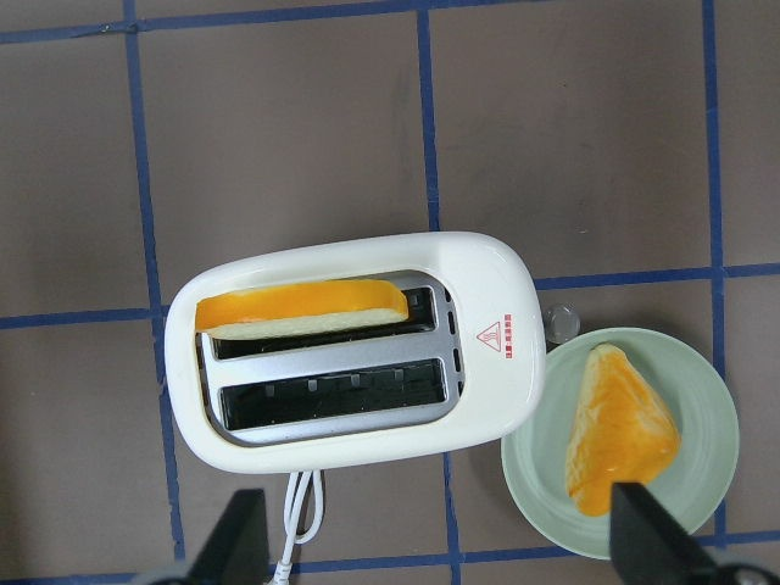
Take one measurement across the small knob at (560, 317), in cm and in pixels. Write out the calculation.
Actual span ≈ 2.3 cm
Opposite edges: (559, 305), (564, 342)
Apparent span = √((564 - 559)² + (342 - 305)²) = 37 px
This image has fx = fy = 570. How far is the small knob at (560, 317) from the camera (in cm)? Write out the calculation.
Distance from the camera = focal length · actual span / apparent span = 570 · 2.3 / 37 = 35.4 cm
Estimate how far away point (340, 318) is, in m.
0.281
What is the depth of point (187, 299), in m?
0.324
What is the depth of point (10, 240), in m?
0.480
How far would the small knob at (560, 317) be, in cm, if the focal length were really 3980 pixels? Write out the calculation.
Distance from the camera = focal length · actual span / apparent span = 3980 · 2.3 / 37 = 247.4 cm
